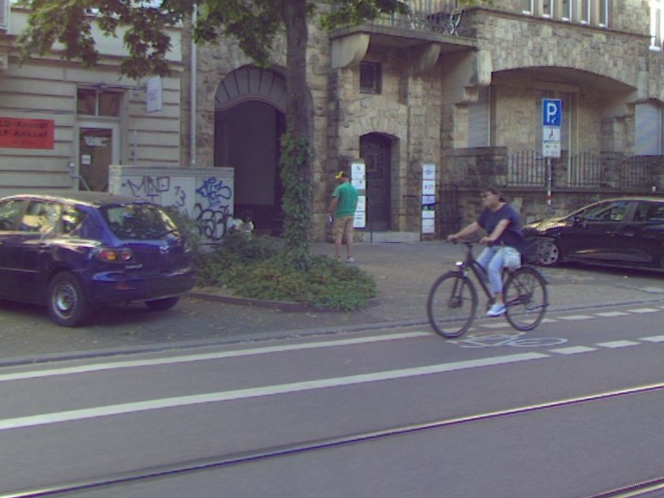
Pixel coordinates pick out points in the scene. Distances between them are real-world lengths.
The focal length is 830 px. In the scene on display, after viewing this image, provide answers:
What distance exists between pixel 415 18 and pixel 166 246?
13835 mm

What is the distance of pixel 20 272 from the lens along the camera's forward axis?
9.65 meters

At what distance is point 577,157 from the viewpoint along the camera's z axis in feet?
84.4

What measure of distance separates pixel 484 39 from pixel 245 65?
6.37 meters

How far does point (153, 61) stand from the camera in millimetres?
15363

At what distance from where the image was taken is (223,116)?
24.6 metres

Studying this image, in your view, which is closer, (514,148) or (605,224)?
(605,224)

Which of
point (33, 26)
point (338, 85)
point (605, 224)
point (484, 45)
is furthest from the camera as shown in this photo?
point (484, 45)

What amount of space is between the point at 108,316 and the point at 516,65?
1738cm

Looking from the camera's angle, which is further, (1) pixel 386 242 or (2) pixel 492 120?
(2) pixel 492 120

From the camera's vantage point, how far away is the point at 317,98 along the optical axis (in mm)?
20111

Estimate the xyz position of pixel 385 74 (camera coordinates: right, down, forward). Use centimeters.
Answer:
(136, -433, 2131)

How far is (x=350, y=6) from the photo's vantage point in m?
15.5

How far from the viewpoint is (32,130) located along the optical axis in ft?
53.4

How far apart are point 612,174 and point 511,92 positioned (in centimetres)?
350

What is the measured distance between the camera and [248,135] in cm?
2346

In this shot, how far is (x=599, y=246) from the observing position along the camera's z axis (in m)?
16.4

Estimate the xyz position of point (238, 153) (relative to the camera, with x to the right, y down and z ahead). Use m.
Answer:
(-2.74, -2.66, 23.95)

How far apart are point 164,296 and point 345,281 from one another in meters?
2.42

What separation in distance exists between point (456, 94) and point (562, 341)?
14125 mm

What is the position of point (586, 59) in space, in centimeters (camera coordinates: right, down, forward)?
(712, -514, 2369)

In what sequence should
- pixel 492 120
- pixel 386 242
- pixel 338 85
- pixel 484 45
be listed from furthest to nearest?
1. pixel 492 120
2. pixel 484 45
3. pixel 338 85
4. pixel 386 242
